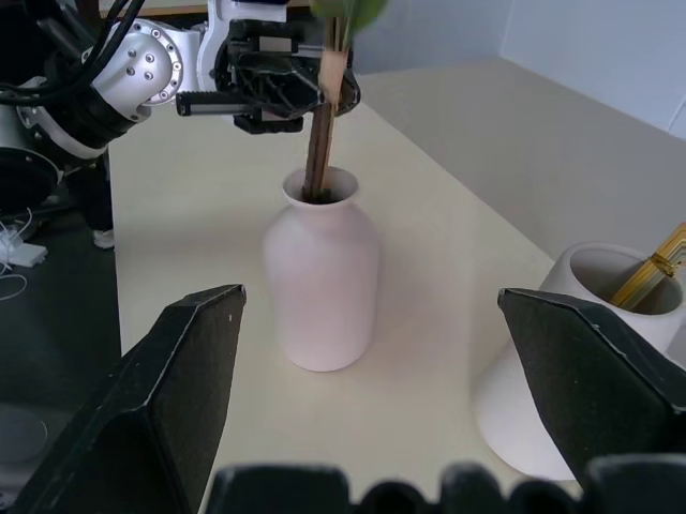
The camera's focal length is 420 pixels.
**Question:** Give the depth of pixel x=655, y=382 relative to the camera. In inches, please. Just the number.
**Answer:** 2.4

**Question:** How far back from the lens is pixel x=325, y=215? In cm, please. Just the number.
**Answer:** 23.3

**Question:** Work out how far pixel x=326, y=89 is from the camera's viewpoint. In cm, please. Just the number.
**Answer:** 19.8

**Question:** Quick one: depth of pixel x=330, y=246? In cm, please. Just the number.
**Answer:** 24.3

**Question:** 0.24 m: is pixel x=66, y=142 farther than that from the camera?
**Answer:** Yes

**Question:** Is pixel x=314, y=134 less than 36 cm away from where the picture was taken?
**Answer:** Yes

